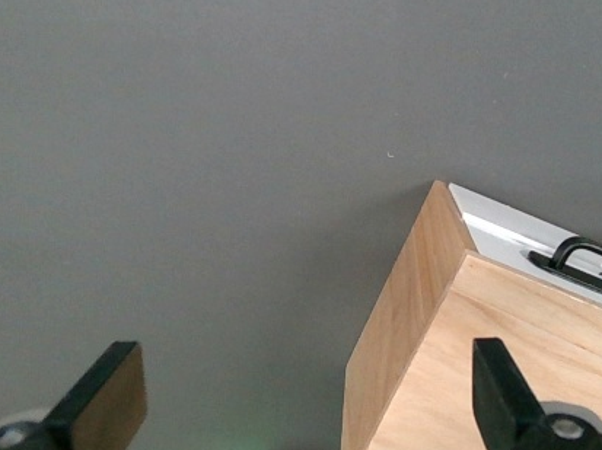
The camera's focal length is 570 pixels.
For the part of the box @ (560, 392) to be kept by the crop, which half of the frame should be trimmed off, left or right?
A) right
B) left
Answer:
B) left
To set a cup down as far from the box @ (560, 392) as possible, which side of the image should it go on, left or right?
A) right
B) left
Answer:
B) left
